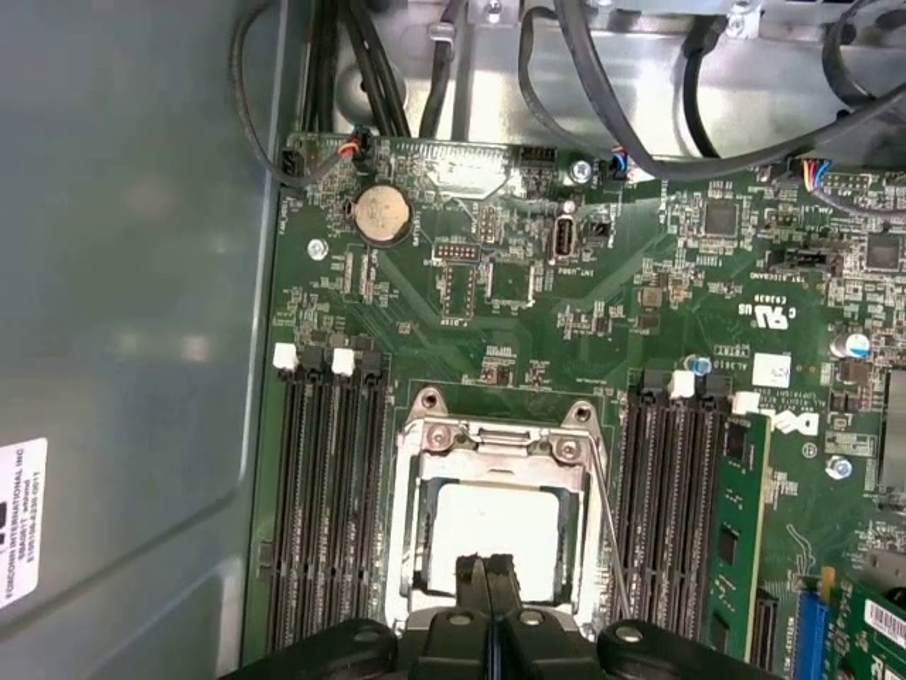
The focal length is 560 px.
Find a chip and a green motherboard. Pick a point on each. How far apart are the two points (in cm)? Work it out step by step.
Chip: pixel (722, 213), depth ≈ 20.2 cm
Green motherboard: pixel (514, 284), depth ≈ 20.6 cm
Difference across the image ≈ 7.9 cm
Depth difference = 20.6 - 20.2 = 0.4 cm
Straight-line distance = √(difference across the image² + depth difference²) = √(7.9² + 0.4²) = 7.9 cm
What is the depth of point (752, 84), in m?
0.215
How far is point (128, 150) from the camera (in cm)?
12.5
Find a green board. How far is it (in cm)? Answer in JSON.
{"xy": [467, 308], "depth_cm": 20.7}
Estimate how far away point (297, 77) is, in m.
0.220
